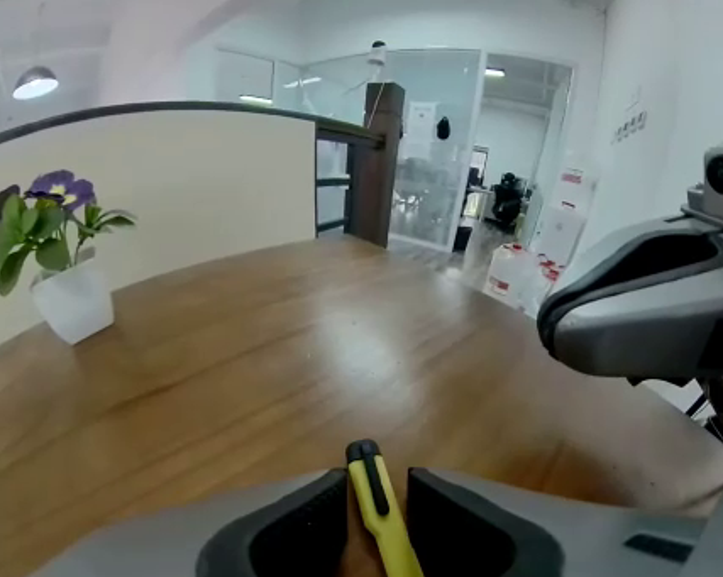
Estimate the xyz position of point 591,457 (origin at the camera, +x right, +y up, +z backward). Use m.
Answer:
(0.142, -0.096, -0.098)

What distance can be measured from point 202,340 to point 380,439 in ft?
0.507

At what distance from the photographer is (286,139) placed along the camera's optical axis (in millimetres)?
690

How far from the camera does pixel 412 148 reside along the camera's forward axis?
2.978 m

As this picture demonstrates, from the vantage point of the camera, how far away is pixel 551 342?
3.10 inches

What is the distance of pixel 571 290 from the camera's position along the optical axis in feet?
0.264

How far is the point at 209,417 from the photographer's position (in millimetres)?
121

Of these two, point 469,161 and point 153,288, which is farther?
point 469,161

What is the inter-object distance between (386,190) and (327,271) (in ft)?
4.020

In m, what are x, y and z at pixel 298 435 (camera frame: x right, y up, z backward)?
(-0.034, -0.075, -0.116)

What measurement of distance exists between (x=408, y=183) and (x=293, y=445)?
342.8cm

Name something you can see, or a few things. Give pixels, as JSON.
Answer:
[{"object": "plant", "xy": [73, 298]}]

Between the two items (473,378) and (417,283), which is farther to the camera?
(417,283)

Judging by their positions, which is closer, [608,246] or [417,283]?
[608,246]

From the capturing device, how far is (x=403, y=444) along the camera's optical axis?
4.50 inches

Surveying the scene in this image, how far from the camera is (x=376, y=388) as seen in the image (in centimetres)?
14.9

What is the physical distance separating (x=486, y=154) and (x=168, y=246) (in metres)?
5.578

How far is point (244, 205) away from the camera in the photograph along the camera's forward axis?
0.641 metres
